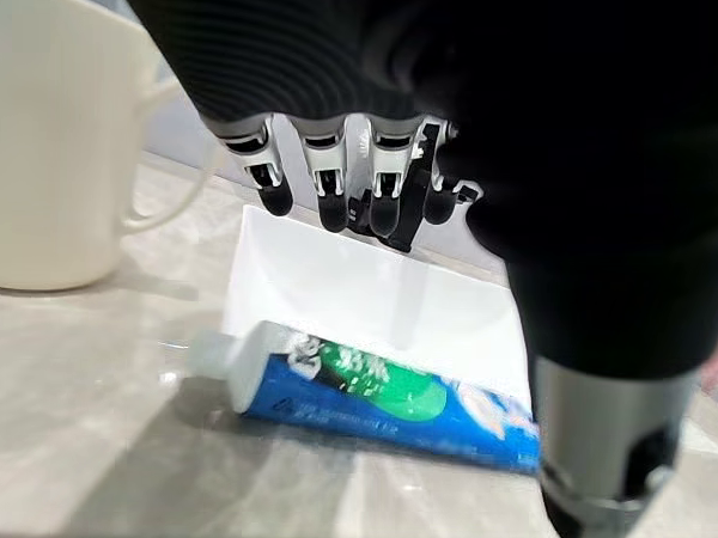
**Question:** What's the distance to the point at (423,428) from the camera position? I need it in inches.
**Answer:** 7.3 in

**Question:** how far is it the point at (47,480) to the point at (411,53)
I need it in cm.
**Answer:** 17.4 cm

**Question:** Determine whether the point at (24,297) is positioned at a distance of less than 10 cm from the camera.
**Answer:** Nope

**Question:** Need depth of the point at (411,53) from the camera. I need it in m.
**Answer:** 0.063 m

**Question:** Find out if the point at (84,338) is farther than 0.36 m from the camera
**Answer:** Nope

